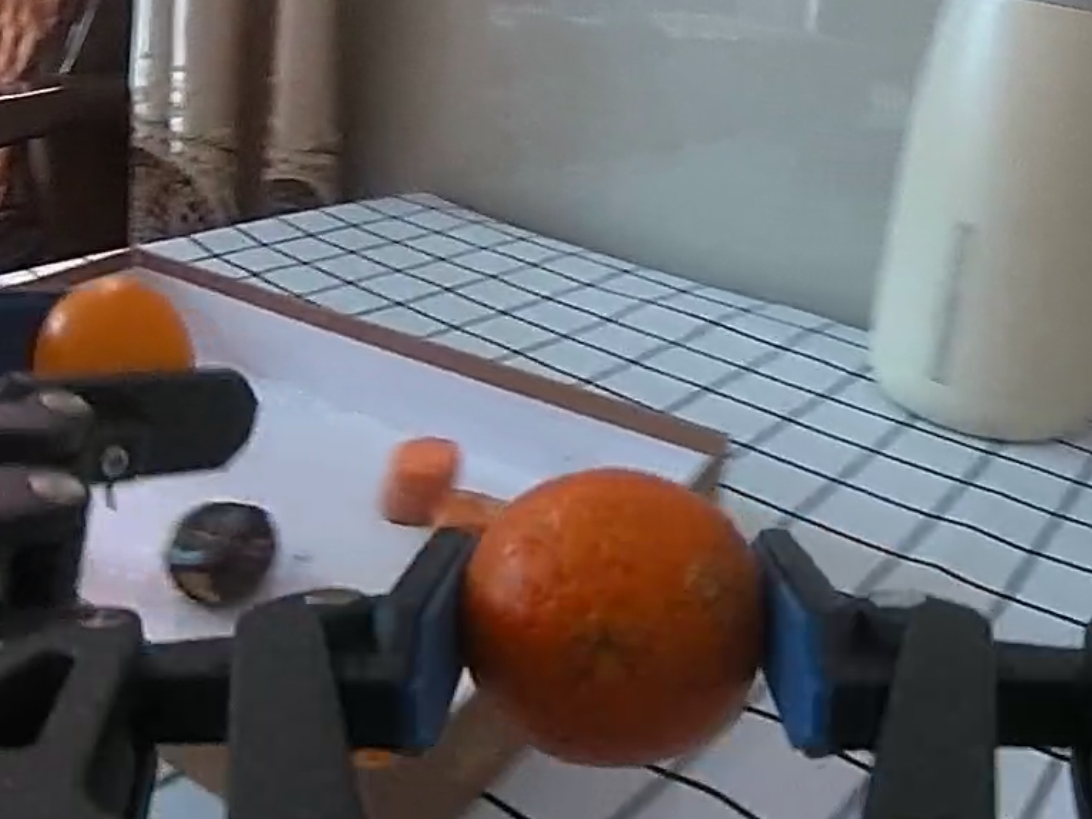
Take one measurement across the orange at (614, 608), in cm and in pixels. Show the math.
Actual size ≈ 3.7 cm
Endpoints: (614, 469), (614, 767)
Apparent size = 767 - 469 = 298 px
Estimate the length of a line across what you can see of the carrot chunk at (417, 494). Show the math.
Actual size ≈ 3.4 cm
Endpoints: (411, 526), (429, 438)
Apparent size = sqrt((429 - 411)^2 + (526 - 438)^2) = 90 px
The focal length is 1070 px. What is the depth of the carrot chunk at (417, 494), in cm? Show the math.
Distance from the camera = focal length * actual size / apparent size = 1070 * 3.4 / 90 = 40.4 cm
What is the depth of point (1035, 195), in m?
0.472
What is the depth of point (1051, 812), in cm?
26.7
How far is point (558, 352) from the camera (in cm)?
57.6
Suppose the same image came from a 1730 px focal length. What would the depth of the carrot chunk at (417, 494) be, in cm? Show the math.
Distance from the camera = focal length * actual size / apparent size = 1730 * 3.4 / 90 = 65.4 cm
